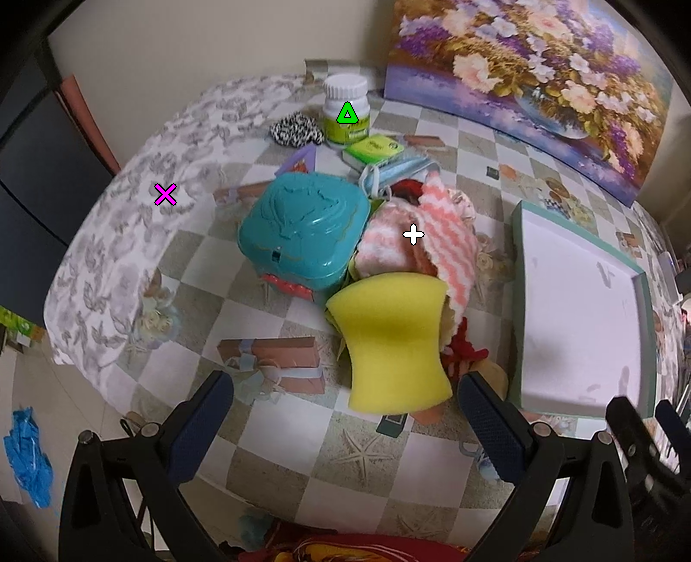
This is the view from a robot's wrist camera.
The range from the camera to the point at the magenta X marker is 31 cm.
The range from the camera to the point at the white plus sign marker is 18 cm.
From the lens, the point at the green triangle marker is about 26 cm away.
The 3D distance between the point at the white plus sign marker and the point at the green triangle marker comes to 19 cm.
